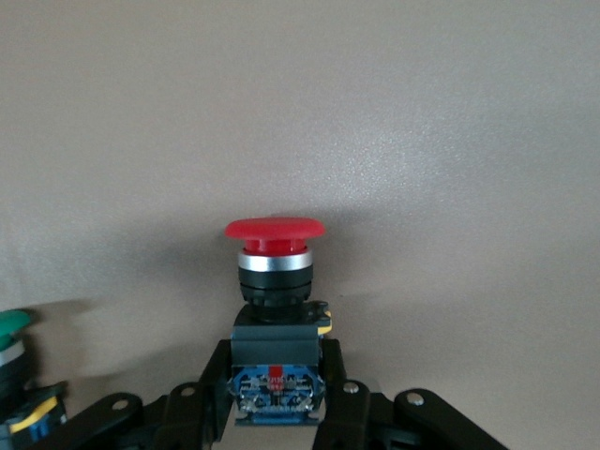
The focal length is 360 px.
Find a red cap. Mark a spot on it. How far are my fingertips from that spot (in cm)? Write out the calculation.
Where the fingertips would meet: at (278, 358), depth ~ 16.4 cm
Red cap: at (275, 230), depth ~ 13.7 cm
Ahead = object depth - fingertip depth = 13.7 - 16.4 = -2.7 cm
Right of the fingertips ~ 0.1 cm
Down from the fingertips ~ -5.8 cm
Straight-line distance = sqrt(ahead**2 + right**2 + down**2) = sqrt((-2.7)**2 + 0.1**2 + (-5.8)**2) = 6.4 cm
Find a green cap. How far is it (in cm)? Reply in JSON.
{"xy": [11, 328], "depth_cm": 15.5}
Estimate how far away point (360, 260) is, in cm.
16.6
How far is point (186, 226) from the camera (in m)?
0.166
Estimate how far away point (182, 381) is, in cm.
17.2
